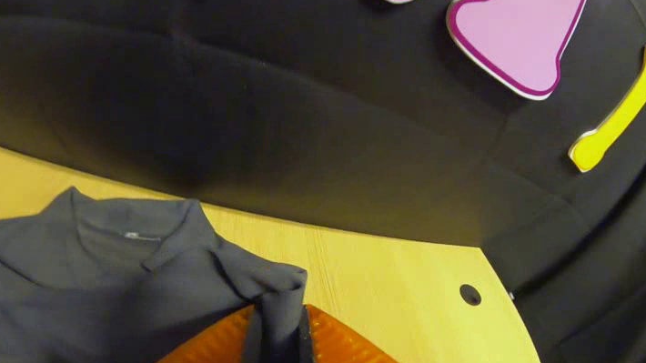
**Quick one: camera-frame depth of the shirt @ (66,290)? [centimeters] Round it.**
13

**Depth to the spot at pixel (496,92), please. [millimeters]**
210

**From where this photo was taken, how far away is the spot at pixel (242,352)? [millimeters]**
84

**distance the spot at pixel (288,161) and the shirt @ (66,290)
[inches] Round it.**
9

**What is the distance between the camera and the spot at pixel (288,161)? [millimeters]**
271

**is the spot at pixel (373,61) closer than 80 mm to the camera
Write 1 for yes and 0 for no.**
0

